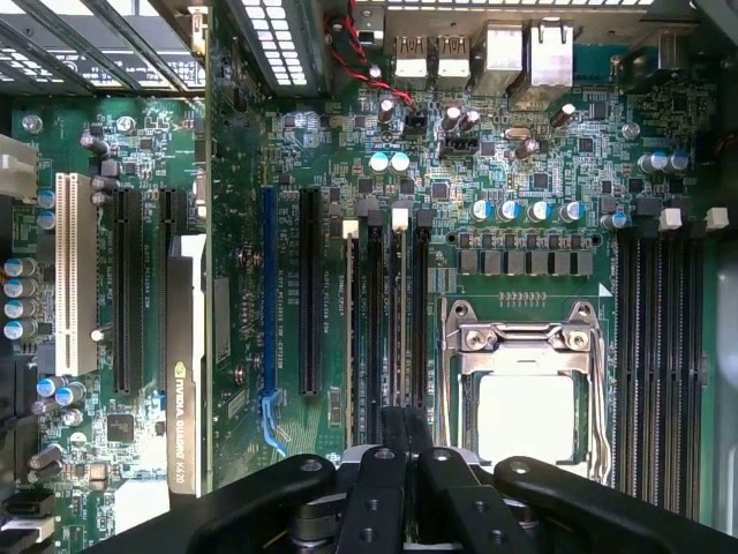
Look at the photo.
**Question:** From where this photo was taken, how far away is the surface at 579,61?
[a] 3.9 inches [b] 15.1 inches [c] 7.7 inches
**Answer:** c

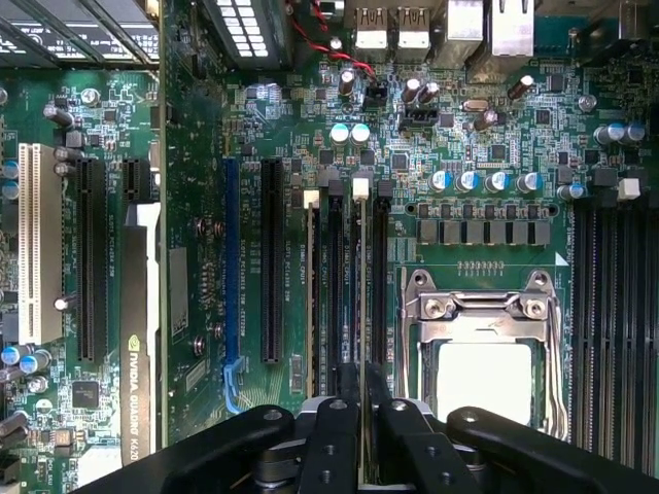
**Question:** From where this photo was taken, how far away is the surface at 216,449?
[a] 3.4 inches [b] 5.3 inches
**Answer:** a

